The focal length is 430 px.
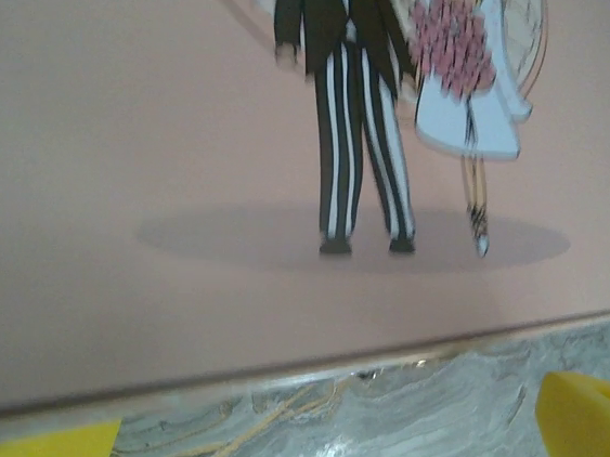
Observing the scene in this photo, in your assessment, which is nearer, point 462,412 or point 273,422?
point 273,422

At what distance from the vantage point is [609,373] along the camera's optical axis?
270 millimetres

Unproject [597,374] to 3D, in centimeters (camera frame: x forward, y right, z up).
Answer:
(26.2, 18.9, -9.4)

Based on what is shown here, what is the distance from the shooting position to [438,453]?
18.4cm

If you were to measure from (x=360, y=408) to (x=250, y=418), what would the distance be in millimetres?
47

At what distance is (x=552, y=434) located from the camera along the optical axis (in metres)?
0.085

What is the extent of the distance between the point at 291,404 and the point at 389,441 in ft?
0.164

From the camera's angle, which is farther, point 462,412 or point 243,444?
point 462,412

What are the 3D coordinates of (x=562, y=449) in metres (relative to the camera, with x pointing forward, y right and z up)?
(0.081, 0.051, -0.044)

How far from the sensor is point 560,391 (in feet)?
0.268

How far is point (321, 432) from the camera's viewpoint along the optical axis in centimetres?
15.7

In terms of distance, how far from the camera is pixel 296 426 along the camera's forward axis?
15.2 centimetres

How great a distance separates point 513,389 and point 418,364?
7.0 centimetres

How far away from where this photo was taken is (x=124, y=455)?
12.4 centimetres

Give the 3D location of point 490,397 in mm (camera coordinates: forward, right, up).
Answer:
(207, 93, -85)

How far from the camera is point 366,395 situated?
170 mm

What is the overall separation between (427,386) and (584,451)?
11.7cm

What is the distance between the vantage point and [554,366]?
239 millimetres

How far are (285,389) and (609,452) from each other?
105mm

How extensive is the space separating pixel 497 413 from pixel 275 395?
127 millimetres
